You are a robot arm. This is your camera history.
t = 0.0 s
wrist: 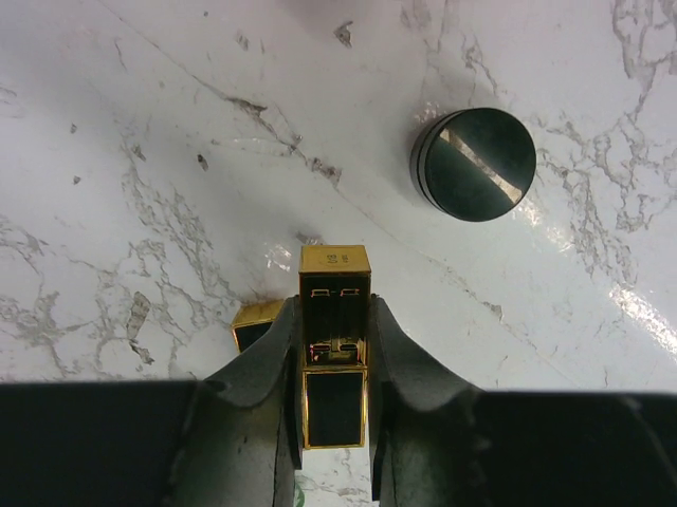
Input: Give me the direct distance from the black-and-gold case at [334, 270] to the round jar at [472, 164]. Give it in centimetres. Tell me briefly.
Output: Somewhere around 7.5 centimetres.
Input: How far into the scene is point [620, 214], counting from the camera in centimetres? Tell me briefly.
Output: Maybe 20.4 centimetres.
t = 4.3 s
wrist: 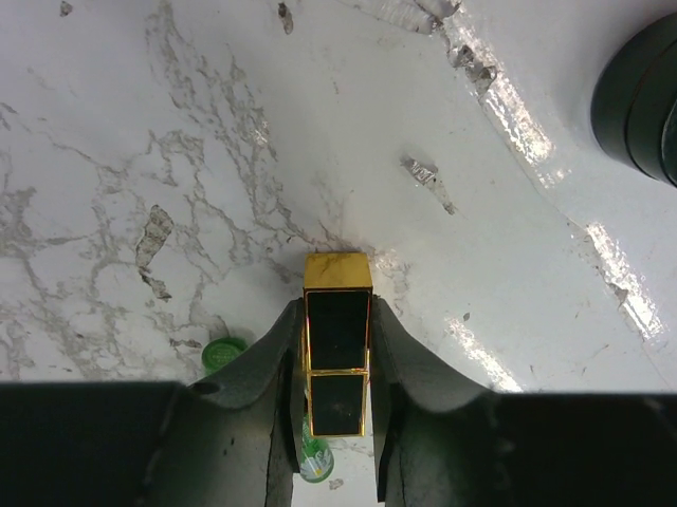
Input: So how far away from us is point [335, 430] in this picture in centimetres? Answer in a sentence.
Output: The camera is 16.4 centimetres from point [335, 430].
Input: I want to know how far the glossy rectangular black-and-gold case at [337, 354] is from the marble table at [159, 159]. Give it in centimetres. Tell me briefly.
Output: About 8.8 centimetres.
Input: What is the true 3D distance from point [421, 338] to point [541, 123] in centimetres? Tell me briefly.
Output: Best guess: 9.5 centimetres.
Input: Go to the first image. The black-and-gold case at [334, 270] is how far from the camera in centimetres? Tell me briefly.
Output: 13.0 centimetres from the camera.
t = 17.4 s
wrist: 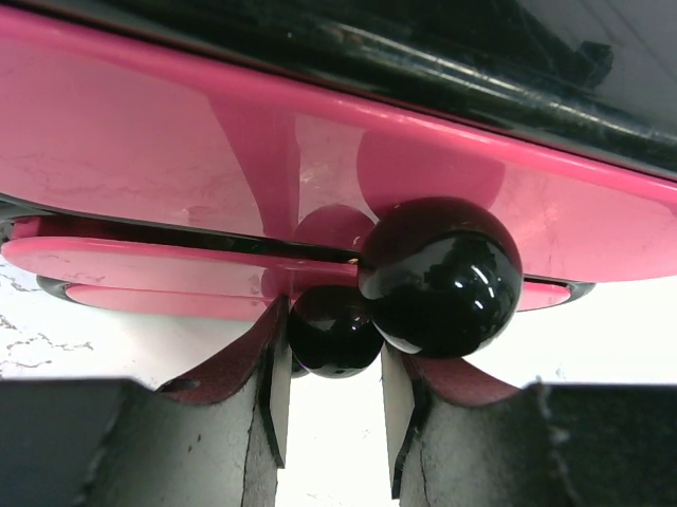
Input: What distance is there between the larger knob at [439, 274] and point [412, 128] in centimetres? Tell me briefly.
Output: Somewhere around 2.5 centimetres.
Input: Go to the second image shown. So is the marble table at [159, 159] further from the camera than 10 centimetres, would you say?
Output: Yes
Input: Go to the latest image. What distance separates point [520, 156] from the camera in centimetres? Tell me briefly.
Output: 6.7 centimetres, roughly.
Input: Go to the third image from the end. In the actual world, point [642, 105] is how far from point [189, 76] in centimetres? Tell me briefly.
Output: About 20.7 centimetres.
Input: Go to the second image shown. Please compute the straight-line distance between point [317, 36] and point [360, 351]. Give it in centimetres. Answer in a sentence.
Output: I'd say 10.1 centimetres.
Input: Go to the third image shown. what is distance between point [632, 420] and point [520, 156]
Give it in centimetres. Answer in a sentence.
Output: It comes to 4.6 centimetres.
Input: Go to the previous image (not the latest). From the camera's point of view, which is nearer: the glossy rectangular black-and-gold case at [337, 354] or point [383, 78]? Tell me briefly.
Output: Closer: point [383, 78]
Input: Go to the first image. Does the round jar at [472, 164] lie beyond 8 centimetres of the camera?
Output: Yes
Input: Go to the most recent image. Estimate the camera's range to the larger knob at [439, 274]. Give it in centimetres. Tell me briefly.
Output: Looks like 7.1 centimetres.
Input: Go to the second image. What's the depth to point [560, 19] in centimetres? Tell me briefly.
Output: Depth: 11.8 centimetres.
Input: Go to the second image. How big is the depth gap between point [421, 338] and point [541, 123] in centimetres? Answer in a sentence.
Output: It's 4.4 centimetres farther away.
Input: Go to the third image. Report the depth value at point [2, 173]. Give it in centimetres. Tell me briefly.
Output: Around 7.1 centimetres.
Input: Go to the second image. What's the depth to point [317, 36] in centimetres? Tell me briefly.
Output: Somewhere near 11.8 centimetres.
